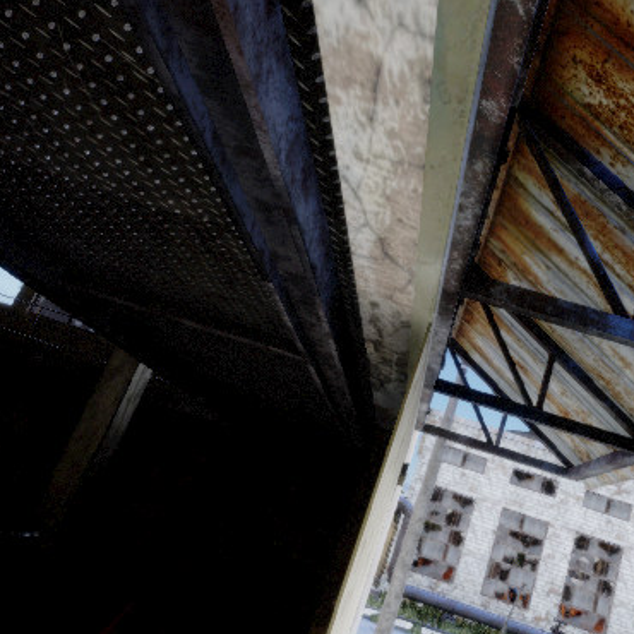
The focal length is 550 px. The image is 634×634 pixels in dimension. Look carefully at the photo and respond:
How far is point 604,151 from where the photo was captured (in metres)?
2.10

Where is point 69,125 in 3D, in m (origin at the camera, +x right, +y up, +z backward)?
(-0.82, 0.63, -2.11)

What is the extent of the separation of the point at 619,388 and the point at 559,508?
3159cm

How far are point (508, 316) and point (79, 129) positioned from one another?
9.04ft

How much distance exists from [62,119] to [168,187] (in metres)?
0.38

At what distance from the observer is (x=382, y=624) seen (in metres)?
13.2

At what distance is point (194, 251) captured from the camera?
2757mm

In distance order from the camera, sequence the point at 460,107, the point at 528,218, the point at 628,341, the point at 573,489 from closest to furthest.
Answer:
1. the point at 460,107
2. the point at 628,341
3. the point at 528,218
4. the point at 573,489

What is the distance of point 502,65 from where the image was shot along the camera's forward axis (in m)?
1.11

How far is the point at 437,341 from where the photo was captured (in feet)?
8.49

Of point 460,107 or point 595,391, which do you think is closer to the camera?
point 460,107

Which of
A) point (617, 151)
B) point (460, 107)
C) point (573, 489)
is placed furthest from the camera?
point (573, 489)

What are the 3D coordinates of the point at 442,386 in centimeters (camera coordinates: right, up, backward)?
(80, -45, -335)

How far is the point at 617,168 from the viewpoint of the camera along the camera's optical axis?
2.09 meters

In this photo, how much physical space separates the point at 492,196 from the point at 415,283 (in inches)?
54.6

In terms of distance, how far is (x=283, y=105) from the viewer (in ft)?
4.58

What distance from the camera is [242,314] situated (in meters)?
3.44

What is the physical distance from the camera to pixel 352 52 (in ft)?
3.67

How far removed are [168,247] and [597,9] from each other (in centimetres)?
204

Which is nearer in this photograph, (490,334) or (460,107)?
(460,107)

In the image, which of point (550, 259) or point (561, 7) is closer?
point (561, 7)

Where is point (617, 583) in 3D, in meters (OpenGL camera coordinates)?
(17.23, -15.31, -27.77)

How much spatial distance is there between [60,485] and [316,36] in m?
8.34
